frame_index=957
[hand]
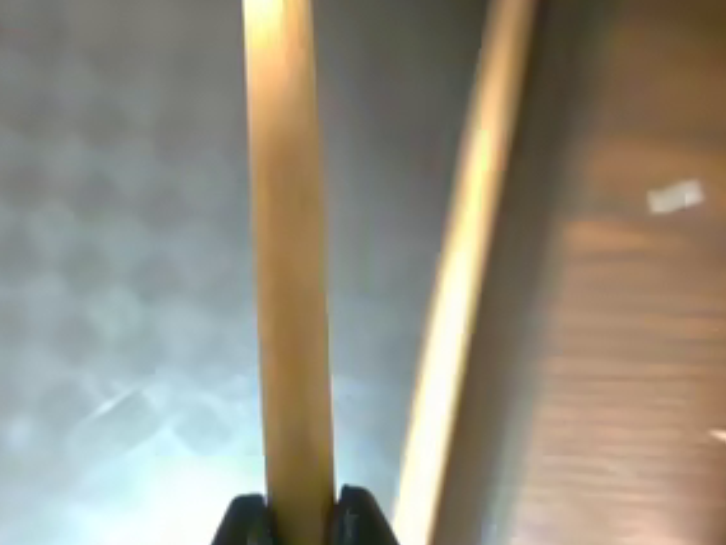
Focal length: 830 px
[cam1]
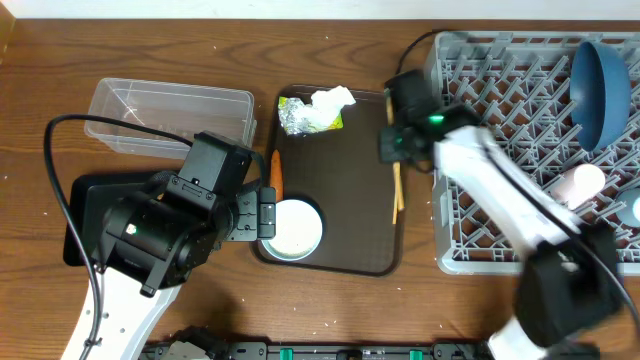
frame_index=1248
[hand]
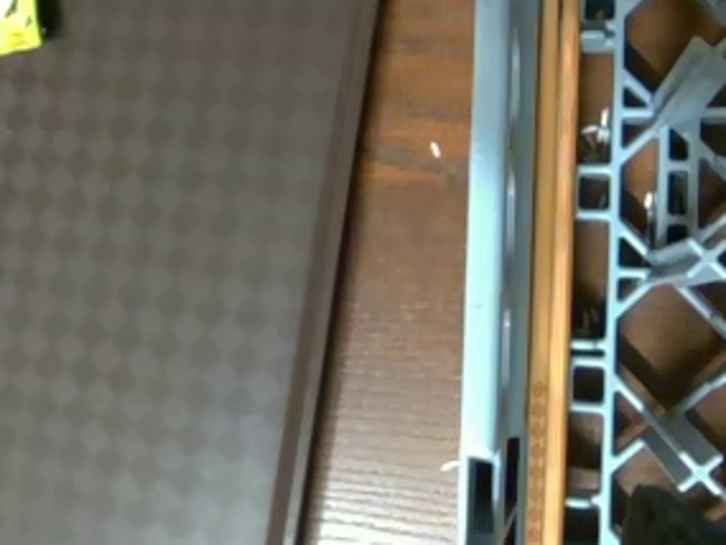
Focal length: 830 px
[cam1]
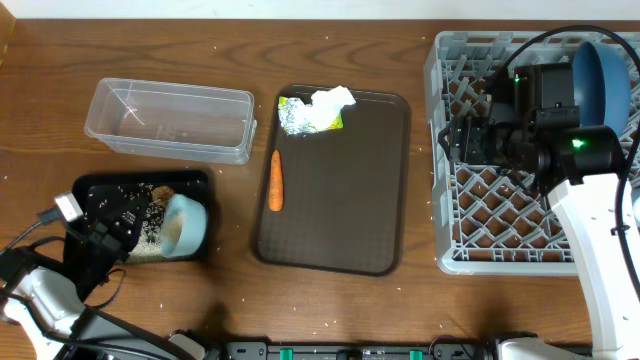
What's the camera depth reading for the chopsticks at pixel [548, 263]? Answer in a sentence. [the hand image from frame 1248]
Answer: The chopsticks at pixel [548, 263] lie at roughly 286 millimetres from the camera.
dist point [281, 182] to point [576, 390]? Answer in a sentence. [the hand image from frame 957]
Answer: The distance from point [281, 182] to point [576, 390] is 145 millimetres.
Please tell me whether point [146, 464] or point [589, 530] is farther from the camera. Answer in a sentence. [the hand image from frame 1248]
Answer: For point [146, 464] versus point [589, 530], the deeper object is point [146, 464].
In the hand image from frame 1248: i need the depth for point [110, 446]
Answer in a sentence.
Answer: Point [110, 446] sits 346 millimetres from the camera.
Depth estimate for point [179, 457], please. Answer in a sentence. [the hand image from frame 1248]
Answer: The camera is separated from point [179, 457] by 339 millimetres.
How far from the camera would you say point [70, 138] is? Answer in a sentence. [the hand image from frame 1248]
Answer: In camera coordinates, point [70, 138] has a depth of 355 millimetres.
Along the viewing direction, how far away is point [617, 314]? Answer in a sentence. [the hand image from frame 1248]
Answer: Judging by eye, point [617, 314] is 291 millimetres from the camera.
